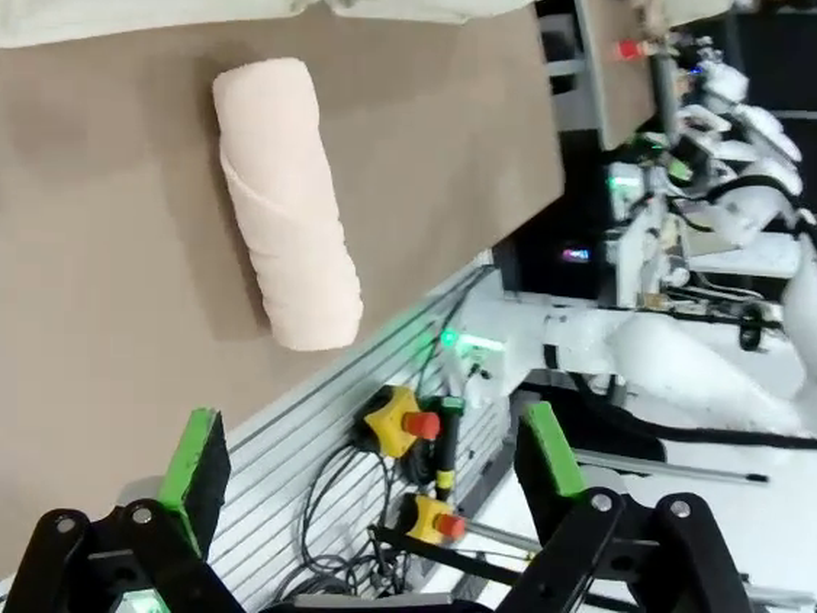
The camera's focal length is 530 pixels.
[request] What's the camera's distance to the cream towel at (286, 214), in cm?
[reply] The range from the camera to the cream towel at (286, 214) is 35.8 cm.
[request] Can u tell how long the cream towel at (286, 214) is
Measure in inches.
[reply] The estimate for the length of the cream towel at (286, 214) is 8.4 in.
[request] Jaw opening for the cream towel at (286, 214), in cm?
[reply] The width across the cream towel at (286, 214) works out to 7.3 cm.
